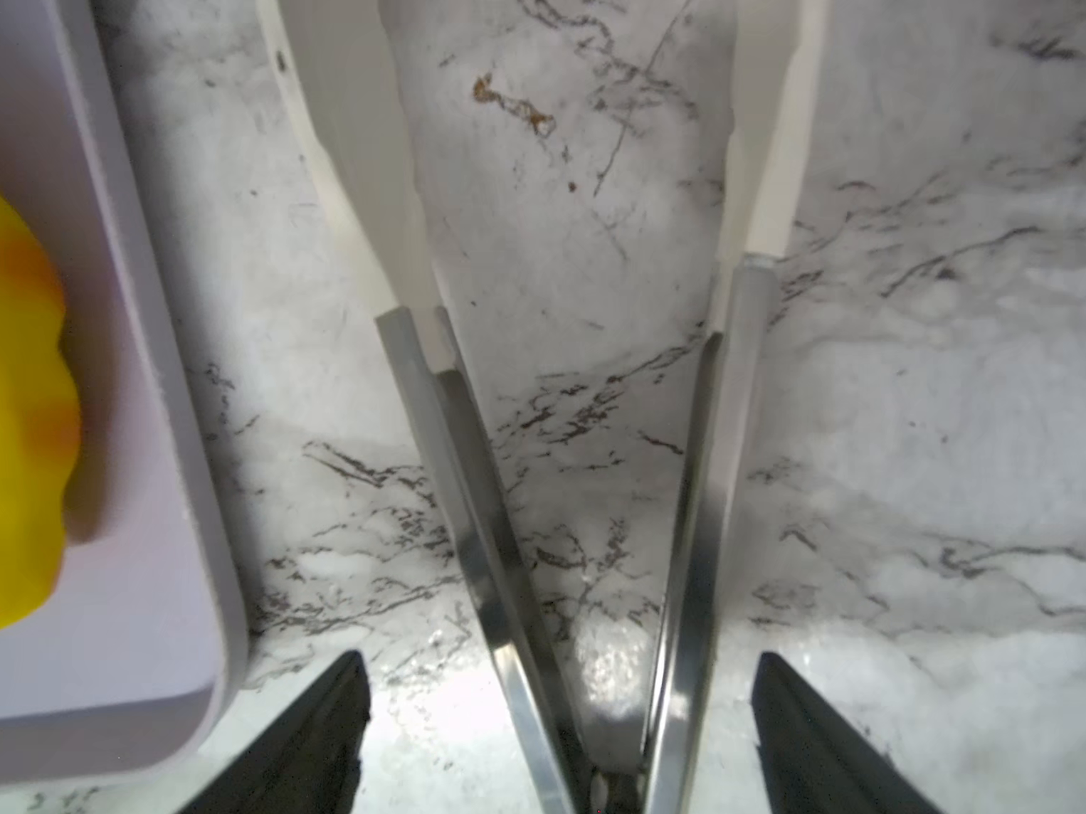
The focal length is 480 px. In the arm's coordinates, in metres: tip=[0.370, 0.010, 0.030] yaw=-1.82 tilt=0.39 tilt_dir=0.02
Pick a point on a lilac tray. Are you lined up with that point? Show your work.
Lilac tray: pixel (103, 686)
Spot straight below the gripper: (569, 627)
Error right in the image ~ -0.127 m
Error up in the image ~ -0.022 m
Image right, in the arm's axes = (cos(yaw), sin(yaw)) = (cos(-1.82), sin(-1.82)) = (-0.247, -0.969)
Image up, in the arm's axes = (-sin(yaw), cos(yaw)) = (0.969, -0.247)
Move = error right * image right + error up * image up = -0.127 * (-0.247, -0.969) + (-0.022) * (0.969, -0.247) = (0.010, 0.128) m
Target = tip + move = (0.370, 0.010) + (0.010, 0.128) = (0.380, 0.138) m
Distance to move = sqrt(0.010**2 + 0.128**2) = 0.128 m
Lined up (within 0.02 m)? 0.128 >= 0.02, so no
